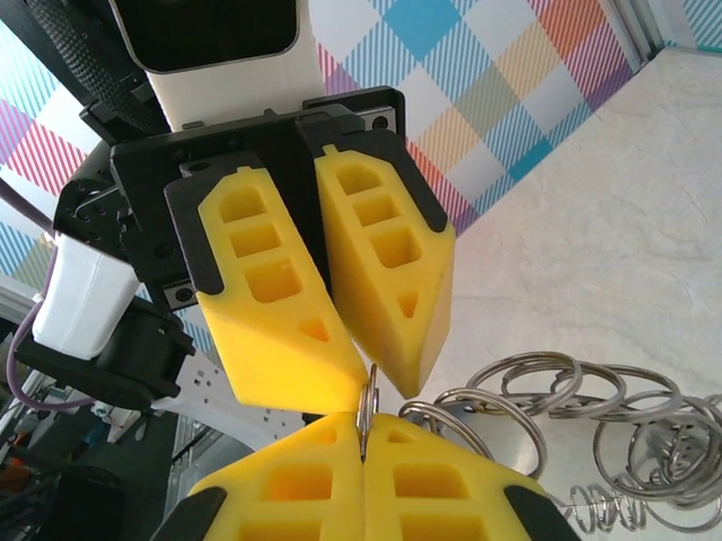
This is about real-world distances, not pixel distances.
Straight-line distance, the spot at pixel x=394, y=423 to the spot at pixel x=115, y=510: 333.9 centimetres.
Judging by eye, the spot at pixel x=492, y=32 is 67.4 centimetres from the camera.
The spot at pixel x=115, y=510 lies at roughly 270.5 centimetres from the camera.
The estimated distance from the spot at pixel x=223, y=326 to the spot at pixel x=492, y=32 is 73.4 centimetres.
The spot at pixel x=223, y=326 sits 9.2 centimetres from the camera.
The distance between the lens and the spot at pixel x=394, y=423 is 8.5 centimetres.
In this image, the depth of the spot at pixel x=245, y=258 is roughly 9.8 centimetres.
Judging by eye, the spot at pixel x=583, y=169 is 66.2 centimetres from the camera.
